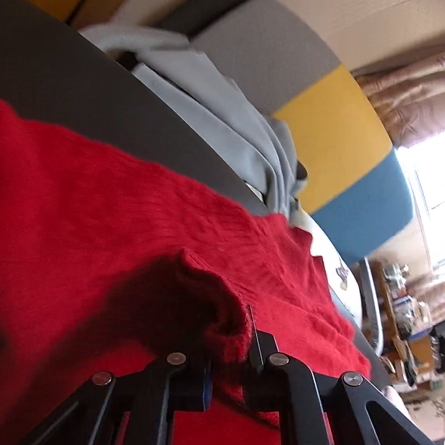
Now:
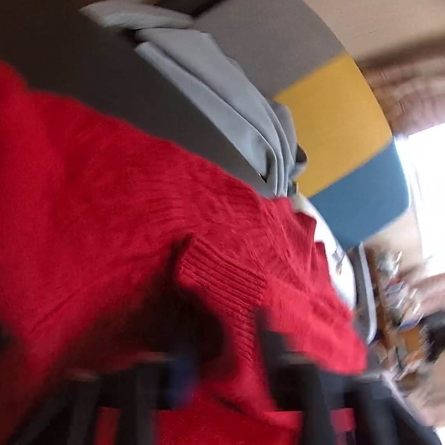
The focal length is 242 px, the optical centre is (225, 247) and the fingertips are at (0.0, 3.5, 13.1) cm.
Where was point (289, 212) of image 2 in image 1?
[283, 228]
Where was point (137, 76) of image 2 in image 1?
[132, 99]
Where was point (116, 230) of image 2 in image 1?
[103, 248]
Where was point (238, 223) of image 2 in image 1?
[227, 241]
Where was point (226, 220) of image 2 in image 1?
[214, 238]
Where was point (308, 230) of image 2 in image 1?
[303, 245]
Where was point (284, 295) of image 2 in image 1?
[277, 309]
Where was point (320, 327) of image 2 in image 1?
[319, 342]
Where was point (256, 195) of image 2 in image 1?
[246, 213]
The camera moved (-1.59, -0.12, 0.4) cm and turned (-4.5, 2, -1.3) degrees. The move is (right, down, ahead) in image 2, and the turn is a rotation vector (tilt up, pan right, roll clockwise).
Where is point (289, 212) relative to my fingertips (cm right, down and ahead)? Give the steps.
Same point in image 1: (283, 228)
Lens distortion: small
Without the rotation = (283, 228) rotated by (4.5, -2, 1.3) degrees = (275, 210)
Parallax in x = 275 − 289 = -14 px
Pixels from centre = 275 − 225 = 50 px
Depth = (focal length × move right − pixels from centre × move ahead) ÷ parallax = (242 × (-1.59) − 50 × 0.4) ÷ (-14) = (-384.78 − 20) ÷ (-14) = -404.78 ÷ (-14) = 28.9 cm
Right of the camera ≈ 7.9 cm
Down from the camera ≈ -4.3 cm
Offset = (right, down, depth) − fingertips = (7.9, -4.3, 28.9) − (0.0, 3.5, 13.1) = (7.9, -7.8, 15.8) cm
Is that point where the fingertips would close? no
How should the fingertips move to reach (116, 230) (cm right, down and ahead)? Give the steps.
Same point in image 1: (103, 248)
Lens distortion: too large to triangulate
Depth ≈ 11.1 cm
Right of the camera ≈ -5.3 cm
Down from the camera ≈ -0.8 cm
Offset = (right, down, depth) − fingertips = (-5.3, -0.8, 11.1) − (0.0, 3.5, 13.1) = (-5.3, -4.3, -2.0) cm
Is that point where the fingertips would close? no
